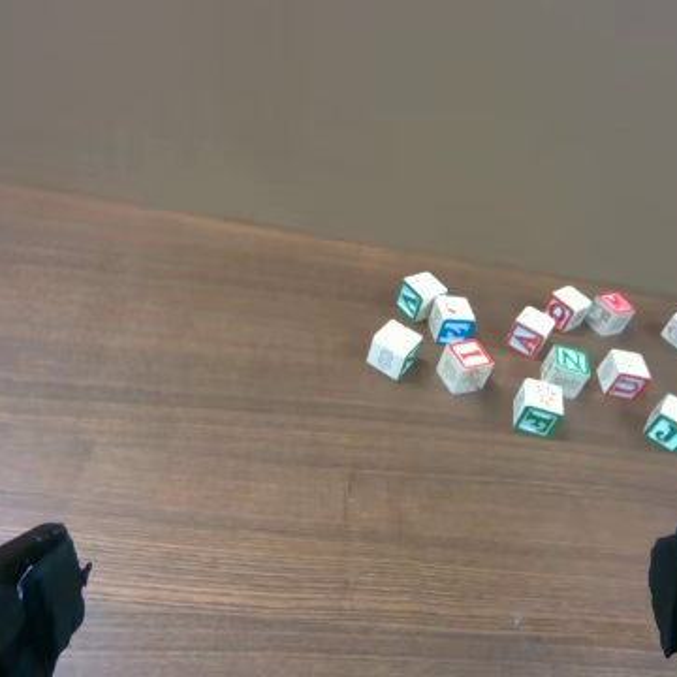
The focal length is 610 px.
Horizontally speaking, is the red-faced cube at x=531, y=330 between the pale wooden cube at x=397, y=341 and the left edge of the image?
no
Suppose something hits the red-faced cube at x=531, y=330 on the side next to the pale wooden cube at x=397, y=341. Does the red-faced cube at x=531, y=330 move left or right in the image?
right
